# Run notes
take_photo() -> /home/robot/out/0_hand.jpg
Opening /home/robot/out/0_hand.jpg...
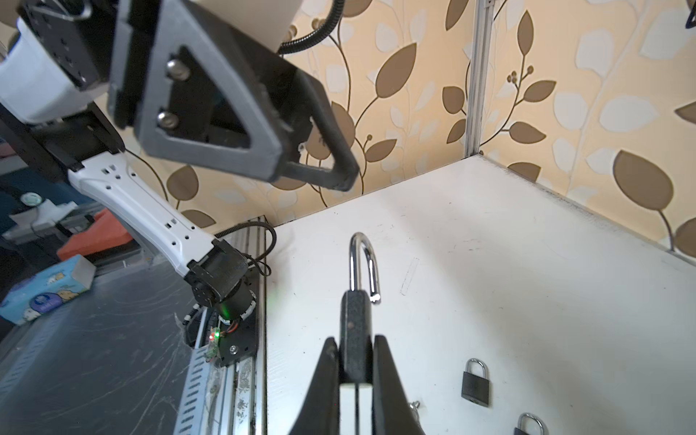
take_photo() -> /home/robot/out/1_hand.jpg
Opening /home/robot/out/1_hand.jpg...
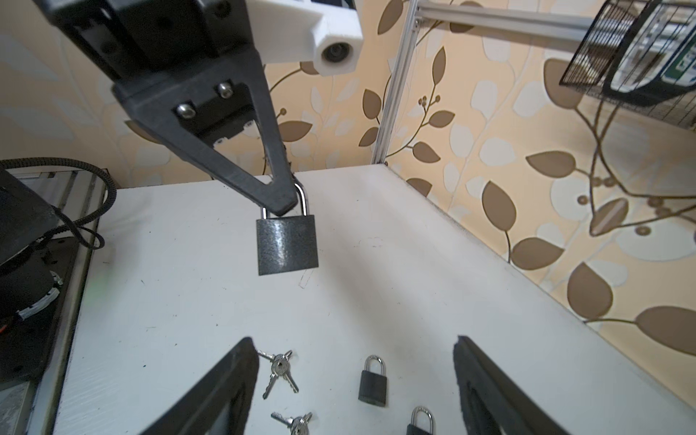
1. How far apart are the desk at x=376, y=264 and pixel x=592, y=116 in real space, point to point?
45.8 centimeters
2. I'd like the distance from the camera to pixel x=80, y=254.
35.1 centimeters
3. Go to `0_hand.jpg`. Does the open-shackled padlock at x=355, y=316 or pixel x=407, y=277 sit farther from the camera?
Pixel x=407, y=277
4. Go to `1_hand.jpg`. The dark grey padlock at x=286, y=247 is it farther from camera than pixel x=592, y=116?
No
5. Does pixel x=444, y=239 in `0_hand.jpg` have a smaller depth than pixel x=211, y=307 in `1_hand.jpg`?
No
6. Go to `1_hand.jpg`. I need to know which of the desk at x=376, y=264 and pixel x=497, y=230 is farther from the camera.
Pixel x=497, y=230
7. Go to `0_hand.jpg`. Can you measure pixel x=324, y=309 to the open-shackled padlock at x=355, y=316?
40.0 centimeters
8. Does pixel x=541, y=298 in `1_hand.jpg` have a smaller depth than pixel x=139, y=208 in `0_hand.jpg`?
No
